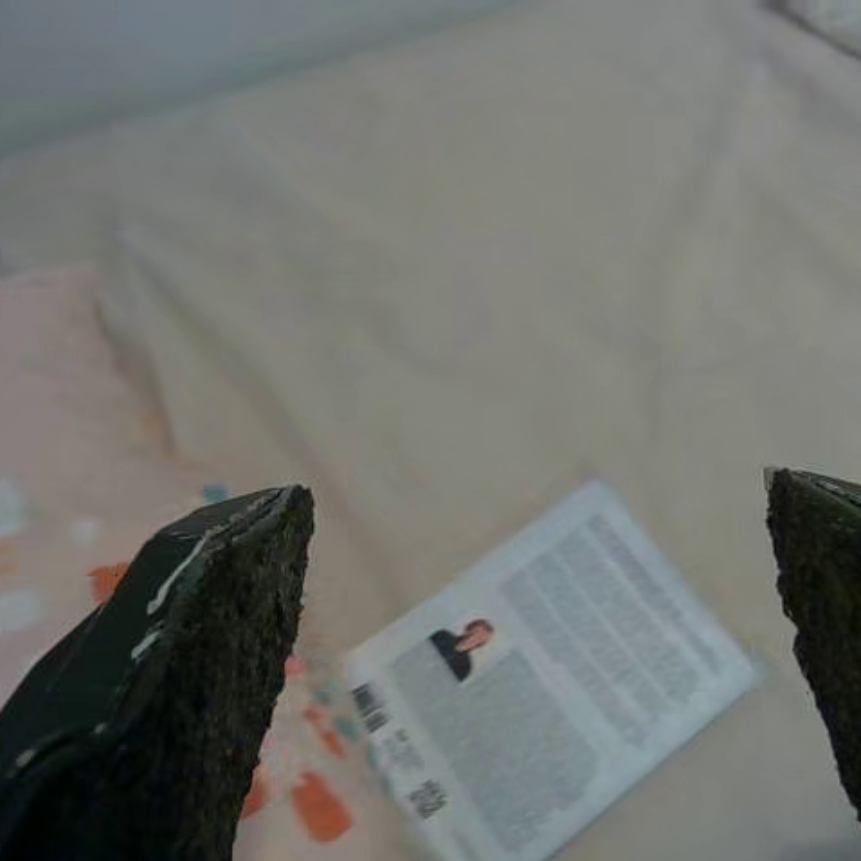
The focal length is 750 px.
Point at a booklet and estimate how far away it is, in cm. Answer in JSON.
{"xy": [552, 674], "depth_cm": 40.4}
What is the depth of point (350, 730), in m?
0.337
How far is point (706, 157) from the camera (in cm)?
64.4
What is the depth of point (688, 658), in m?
0.399
